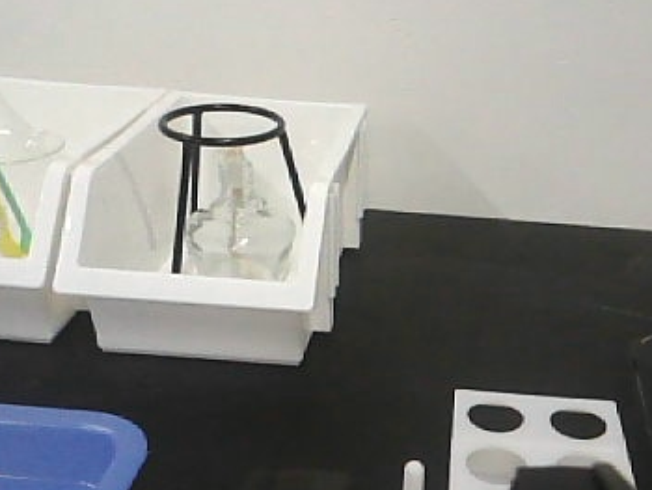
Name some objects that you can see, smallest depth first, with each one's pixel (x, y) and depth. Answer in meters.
black metal ring stand: [192, 144]; 0.575 m
white plastic bin: [118, 228]; 0.598 m

